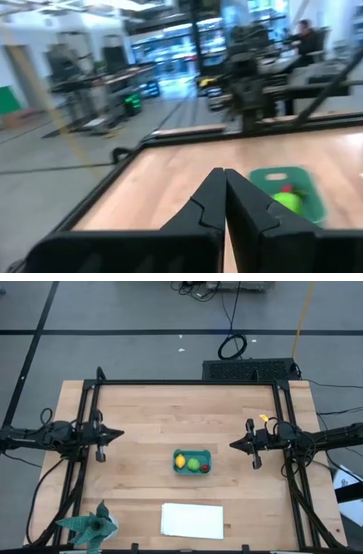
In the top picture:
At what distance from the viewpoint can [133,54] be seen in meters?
5.496

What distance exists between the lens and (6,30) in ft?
17.139

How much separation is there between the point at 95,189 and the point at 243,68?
1.473 ft

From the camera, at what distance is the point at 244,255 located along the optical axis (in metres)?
0.073

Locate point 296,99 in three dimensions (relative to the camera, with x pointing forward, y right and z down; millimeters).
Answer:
(1043, 508, -166)

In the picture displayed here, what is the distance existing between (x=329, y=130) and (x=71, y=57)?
14.815 ft

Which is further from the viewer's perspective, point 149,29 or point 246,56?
point 149,29

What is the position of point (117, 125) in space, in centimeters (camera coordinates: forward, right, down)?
(491.4, -123.3, -21.3)

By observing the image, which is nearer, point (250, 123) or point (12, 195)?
point (250, 123)

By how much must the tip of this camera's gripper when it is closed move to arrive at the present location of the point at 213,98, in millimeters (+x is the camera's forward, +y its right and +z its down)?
(455, 53, -108)

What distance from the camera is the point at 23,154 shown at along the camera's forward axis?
164.65 inches

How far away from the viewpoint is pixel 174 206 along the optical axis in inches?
19.54

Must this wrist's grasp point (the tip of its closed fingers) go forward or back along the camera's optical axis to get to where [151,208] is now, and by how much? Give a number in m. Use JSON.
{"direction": "forward", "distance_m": 0.398}

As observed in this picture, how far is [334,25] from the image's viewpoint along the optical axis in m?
3.592

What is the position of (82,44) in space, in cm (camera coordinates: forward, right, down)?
(533.4, -205.5, -192.8)

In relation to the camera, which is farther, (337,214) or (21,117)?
(21,117)

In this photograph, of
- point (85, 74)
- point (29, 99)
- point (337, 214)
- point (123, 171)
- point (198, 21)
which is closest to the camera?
point (337, 214)

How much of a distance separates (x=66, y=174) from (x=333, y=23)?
438.3 cm

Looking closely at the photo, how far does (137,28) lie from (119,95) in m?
1.552

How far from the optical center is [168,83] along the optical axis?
5.627m

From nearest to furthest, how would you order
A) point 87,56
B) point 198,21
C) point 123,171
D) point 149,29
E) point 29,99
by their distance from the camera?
1. point 123,171
2. point 198,21
3. point 87,56
4. point 149,29
5. point 29,99

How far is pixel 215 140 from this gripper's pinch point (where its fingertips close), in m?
0.691

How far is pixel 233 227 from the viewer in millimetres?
86

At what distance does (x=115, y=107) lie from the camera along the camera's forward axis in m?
5.309

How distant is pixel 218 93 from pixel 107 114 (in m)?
4.901

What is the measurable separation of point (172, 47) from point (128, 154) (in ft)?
16.586

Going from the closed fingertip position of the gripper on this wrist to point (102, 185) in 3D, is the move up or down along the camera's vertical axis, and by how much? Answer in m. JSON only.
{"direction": "down", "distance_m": 0.102}
